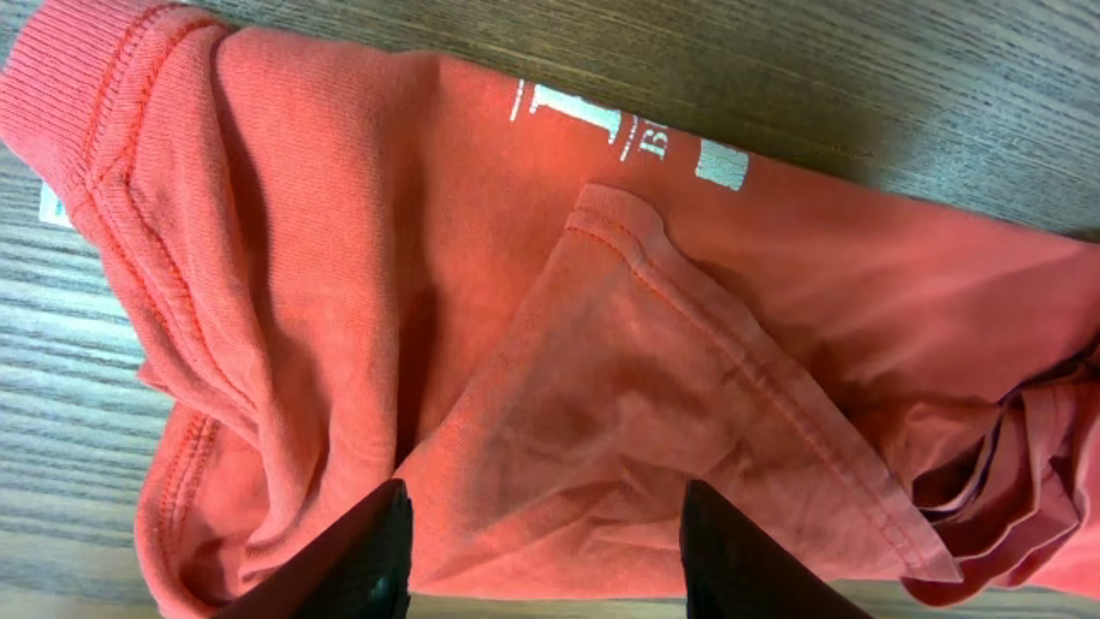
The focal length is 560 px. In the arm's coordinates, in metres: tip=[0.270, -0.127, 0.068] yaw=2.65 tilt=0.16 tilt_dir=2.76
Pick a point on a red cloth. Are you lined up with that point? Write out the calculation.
Red cloth: at (478, 291)
Where the gripper would land: (515, 354)
Offset right in the image ≈ -0.008 m
Offset up in the image ≈ 0.011 m
Image right, in the arm's axes = (cos(yaw), sin(yaw)) = (cos(2.65), sin(2.65)) = (-0.882, 0.472)
Image up, in the arm's axes = (-sin(yaw), cos(yaw)) = (-0.472, -0.882)
Move = offset right × image right + offset up × image up = -0.008 × (-0.882, 0.472) + 0.011 × (-0.472, -0.882) = (0.002, -0.013) m
Goal = tip + move = (0.270, -0.127) + (0.002, -0.013) = (0.272, -0.140) m
Distance to move = √(0.002² + (-0.013)²) = 0.013 m
Lined up (within 0.02 m)? 0.013 < 0.02, so yes
